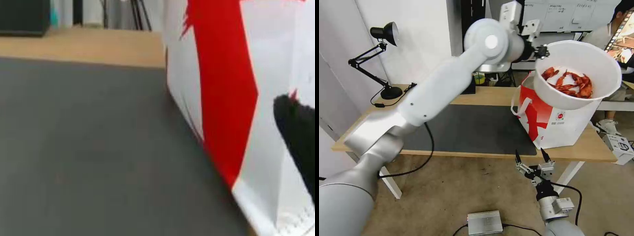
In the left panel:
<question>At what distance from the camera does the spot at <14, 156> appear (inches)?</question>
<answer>Roughly 12.2 in</answer>
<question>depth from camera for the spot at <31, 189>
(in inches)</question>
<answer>Roughly 10.7 in</answer>
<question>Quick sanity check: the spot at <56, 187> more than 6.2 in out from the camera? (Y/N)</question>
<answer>Y</answer>
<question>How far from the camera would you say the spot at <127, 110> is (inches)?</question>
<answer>Roughly 16.3 in</answer>
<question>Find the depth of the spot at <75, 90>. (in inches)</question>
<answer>Roughly 18.0 in</answer>
